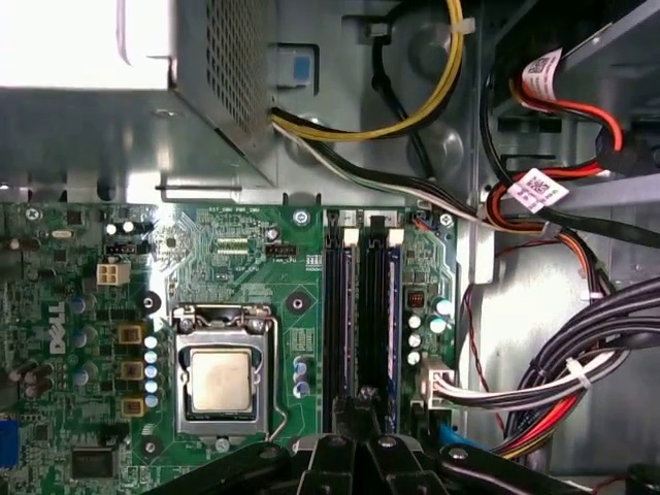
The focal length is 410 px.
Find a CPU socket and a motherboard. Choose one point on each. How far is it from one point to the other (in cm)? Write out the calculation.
CPU socket: pixel (221, 340), depth ≈ 20.1 cm
Motherboard: pixel (175, 334), depth ≈ 20.1 cm
Difference in the image plane ≈ 2.3 cm
Depth difference = 20.1 − 20.1 = 0.0 cm
Distance = √(difference in the image plane² + depth difference²) = √(2.3² + 0.0²) = 2.3 cm
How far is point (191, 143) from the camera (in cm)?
10.3
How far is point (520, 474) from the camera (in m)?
0.080
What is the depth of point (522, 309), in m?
0.225
